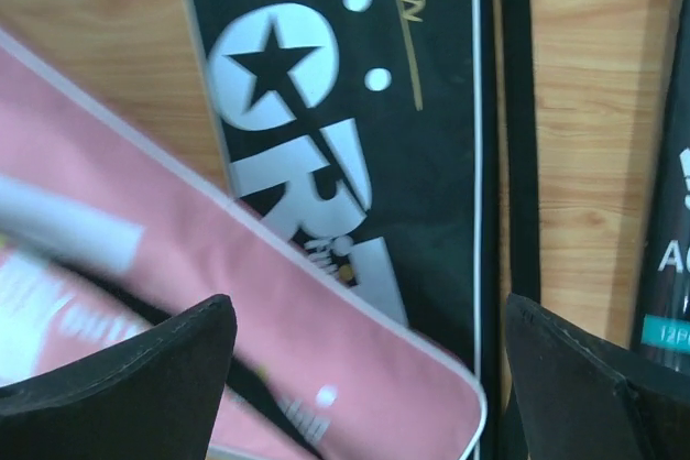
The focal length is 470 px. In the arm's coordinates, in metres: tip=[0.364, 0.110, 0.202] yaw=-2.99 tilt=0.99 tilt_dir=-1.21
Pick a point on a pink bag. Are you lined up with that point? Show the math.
Pink bag: at (32, 166)
Where the gripper would land if lowered straight down: (442, 295)
Offset right in the picture ≈ -0.205 m
Offset up in the picture ≈ 0.075 m
Picture right, in the arm's axes = (cos(yaw), sin(yaw)) = (cos(-2.99), sin(-2.99)) = (-0.989, -0.151)
Picture up, in the arm's axes = (-sin(yaw), cos(yaw)) = (0.151, -0.989)
Move = offset right · picture right + offset up · picture up = -0.205 · (-0.989, -0.151) + 0.075 · (0.151, -0.989) = (0.214, -0.043) m
Target = tip + move = (0.364, 0.110) + (0.214, -0.043) = (0.578, 0.067) m
Length of the move = √(0.214² + (-0.043)²) = 0.218 m
Lined up (within 0.02 m)? 0.218 ≥ 0.02, so no
